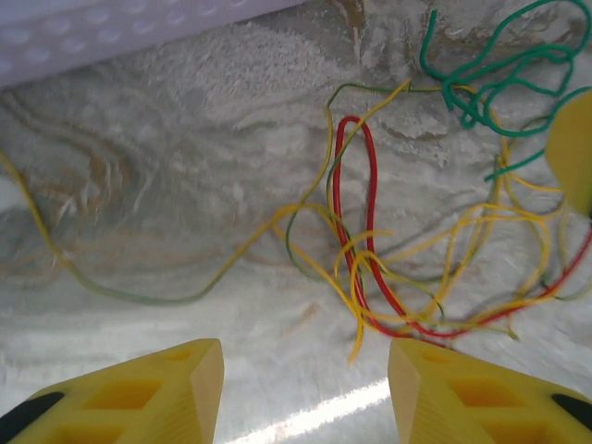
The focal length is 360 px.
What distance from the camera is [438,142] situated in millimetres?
206

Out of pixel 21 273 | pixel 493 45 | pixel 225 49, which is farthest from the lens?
pixel 493 45

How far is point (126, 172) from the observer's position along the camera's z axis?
173mm

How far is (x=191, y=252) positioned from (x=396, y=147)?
12.2cm

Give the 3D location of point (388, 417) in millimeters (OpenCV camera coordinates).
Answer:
(46, 101, 187)

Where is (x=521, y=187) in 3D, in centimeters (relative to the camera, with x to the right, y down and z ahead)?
(13.1, -2.1, 21.4)

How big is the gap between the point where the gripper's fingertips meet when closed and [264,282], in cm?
9.1

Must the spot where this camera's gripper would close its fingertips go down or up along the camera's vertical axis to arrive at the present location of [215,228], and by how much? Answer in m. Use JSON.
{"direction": "up", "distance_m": 0.032}

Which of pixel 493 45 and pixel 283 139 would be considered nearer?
pixel 283 139

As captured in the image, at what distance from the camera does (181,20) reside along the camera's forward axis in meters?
0.165

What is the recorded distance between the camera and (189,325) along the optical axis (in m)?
0.173

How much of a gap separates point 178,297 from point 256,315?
39 millimetres

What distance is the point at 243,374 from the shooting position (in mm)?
176

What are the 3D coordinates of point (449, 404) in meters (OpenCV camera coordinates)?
(0.025, 0.031, 0.061)

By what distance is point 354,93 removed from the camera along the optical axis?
19.9cm

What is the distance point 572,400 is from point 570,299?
0.627 feet

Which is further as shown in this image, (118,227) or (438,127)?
(438,127)

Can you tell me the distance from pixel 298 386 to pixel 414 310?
7.3 cm

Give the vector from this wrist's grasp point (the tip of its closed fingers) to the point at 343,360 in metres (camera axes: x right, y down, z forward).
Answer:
(0.021, 0.036, 0.093)

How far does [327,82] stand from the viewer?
0.196 meters

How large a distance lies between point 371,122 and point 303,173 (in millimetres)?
48

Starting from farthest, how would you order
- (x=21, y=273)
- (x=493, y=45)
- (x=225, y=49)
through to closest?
(x=493, y=45) > (x=225, y=49) > (x=21, y=273)

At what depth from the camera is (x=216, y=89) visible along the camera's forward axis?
185 millimetres

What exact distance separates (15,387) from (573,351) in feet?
0.954

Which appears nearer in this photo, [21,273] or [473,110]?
[21,273]

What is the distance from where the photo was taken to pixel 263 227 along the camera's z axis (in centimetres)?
18.4

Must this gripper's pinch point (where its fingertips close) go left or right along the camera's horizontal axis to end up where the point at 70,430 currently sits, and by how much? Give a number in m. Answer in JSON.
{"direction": "left", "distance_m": 0.038}
